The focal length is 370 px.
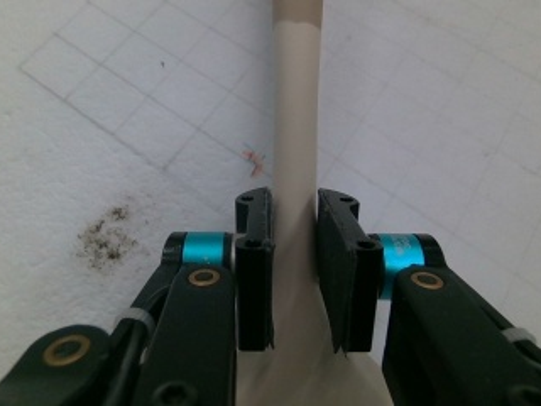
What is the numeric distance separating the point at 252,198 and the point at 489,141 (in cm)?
10.5

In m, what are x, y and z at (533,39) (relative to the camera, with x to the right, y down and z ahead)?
(0.112, -0.070, 0.159)

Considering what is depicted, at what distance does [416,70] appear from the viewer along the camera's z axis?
0.491 feet

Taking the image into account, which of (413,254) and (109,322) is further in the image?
(109,322)

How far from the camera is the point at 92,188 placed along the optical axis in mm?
124

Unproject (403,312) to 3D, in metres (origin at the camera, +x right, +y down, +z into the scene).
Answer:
(0.024, 0.020, 0.066)

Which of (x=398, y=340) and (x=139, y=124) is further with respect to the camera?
(x=139, y=124)

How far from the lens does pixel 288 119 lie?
0.319 feet

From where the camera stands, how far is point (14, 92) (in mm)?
133

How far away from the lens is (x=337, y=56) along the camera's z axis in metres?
0.149

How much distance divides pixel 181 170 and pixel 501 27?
14.9 centimetres

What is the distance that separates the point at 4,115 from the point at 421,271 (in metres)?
0.146

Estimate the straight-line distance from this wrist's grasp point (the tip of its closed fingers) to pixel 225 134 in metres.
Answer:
0.045

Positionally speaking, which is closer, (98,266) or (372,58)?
(98,266)

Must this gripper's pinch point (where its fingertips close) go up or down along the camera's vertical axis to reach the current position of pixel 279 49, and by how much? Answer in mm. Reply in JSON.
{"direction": "up", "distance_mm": 50}

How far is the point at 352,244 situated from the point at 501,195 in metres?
0.092

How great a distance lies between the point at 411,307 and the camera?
6.3 cm

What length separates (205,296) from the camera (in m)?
0.063

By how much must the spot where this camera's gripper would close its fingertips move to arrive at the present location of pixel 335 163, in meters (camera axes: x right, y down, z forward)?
(0.018, -0.022, 0.021)

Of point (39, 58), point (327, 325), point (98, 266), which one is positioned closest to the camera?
point (327, 325)

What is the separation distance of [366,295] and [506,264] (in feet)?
0.268

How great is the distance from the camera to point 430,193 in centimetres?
13.4

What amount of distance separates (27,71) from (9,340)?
0.097 m

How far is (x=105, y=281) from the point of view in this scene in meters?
0.116

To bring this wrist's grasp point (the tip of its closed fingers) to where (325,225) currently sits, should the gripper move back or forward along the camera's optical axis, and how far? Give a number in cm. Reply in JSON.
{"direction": "back", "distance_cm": 2.4}

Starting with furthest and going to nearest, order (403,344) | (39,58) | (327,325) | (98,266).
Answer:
(39,58) > (98,266) > (327,325) > (403,344)

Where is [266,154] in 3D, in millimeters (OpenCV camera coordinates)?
(-2, -17, 133)
